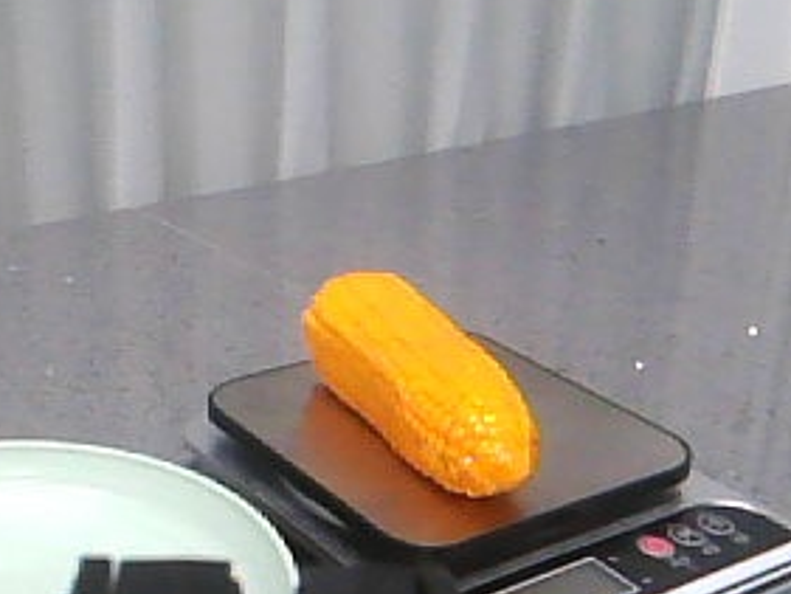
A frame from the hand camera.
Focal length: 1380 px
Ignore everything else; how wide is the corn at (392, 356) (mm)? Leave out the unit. 46
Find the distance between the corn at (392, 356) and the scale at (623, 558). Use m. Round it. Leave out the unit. 0.10
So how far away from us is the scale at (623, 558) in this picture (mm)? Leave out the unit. 450
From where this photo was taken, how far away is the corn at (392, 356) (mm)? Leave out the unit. 480
